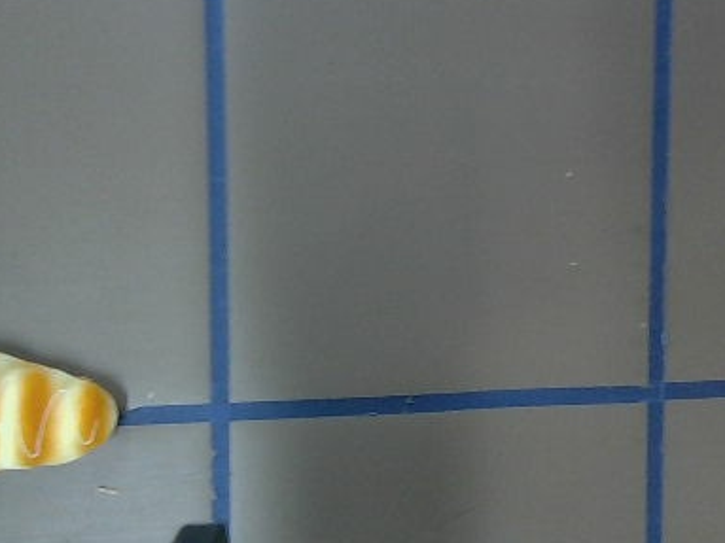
What's the depth of the spot at pixel <485, 402> in this frame (mm)?
As far as I can tell, the spot at pixel <485, 402> is 466 mm from the camera.
i need the depth for the spot at pixel <222, 14>
Measure in mm.
The spot at pixel <222, 14> sits 461 mm from the camera.
What's the depth to the spot at pixel <689, 422> (mm)?
The camera's distance to the spot at pixel <689, 422> comes out to 471 mm.
Guess how far the spot at pixel <31, 192> is from the lens. Measure in mm.
The camera's distance to the spot at pixel <31, 192> comes out to 456 mm.
